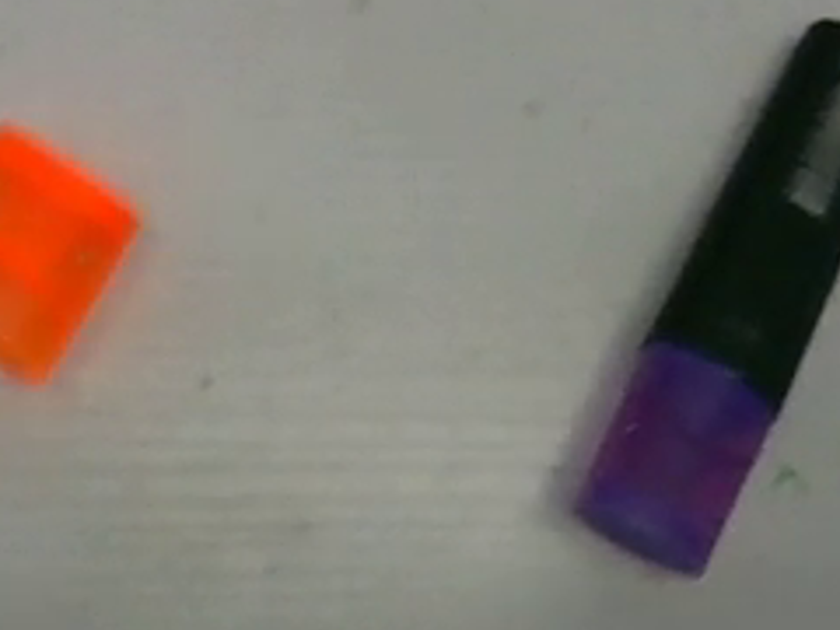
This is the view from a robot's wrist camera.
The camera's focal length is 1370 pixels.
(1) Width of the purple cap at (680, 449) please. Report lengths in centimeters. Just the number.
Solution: 2.4
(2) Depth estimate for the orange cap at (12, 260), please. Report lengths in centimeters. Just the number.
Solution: 19.8
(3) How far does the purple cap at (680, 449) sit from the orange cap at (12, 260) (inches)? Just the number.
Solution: 4.3
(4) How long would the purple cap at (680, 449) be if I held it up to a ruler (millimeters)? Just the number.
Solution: 34
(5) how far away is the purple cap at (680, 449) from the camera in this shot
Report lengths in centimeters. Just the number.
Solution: 22.6
